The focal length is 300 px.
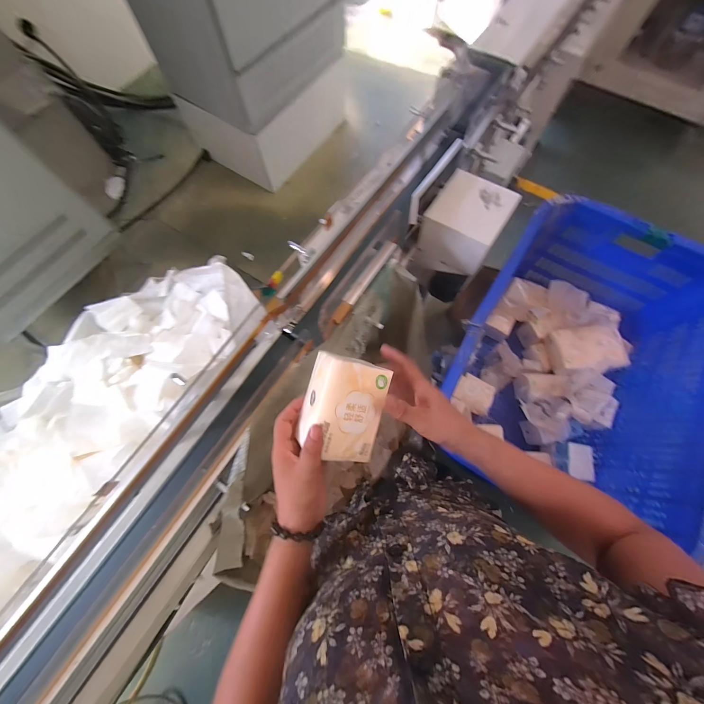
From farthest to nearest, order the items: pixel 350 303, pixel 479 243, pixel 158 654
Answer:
1. pixel 158 654
2. pixel 479 243
3. pixel 350 303

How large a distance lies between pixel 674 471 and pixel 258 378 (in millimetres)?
854

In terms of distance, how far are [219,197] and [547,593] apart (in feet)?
6.921

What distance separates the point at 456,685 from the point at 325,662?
3.79 inches

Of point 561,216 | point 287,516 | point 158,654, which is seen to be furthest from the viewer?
point 158,654

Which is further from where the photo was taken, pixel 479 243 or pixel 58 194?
pixel 58 194

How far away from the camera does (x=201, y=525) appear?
1.768ft

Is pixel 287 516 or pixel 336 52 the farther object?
pixel 336 52

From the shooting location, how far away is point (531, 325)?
0.921 m

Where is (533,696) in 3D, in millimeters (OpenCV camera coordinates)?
(99, 187, 162)

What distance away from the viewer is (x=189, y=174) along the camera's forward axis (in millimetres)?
1807

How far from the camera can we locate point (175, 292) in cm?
109.0

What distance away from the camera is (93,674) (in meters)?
0.467

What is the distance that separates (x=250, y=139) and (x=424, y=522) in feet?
6.097

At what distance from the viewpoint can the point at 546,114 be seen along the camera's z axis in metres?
1.556

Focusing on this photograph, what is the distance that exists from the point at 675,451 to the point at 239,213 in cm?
195.7

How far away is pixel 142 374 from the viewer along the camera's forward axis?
0.914m

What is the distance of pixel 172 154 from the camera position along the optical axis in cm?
181.5

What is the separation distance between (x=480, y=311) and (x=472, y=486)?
36.1cm

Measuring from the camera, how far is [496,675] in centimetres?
17.6

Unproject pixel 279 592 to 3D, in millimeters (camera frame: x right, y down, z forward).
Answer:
(-76, 252, 312)

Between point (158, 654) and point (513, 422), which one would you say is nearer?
point (513, 422)

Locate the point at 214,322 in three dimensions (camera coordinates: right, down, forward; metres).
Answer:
(-0.503, -0.107, 1.092)
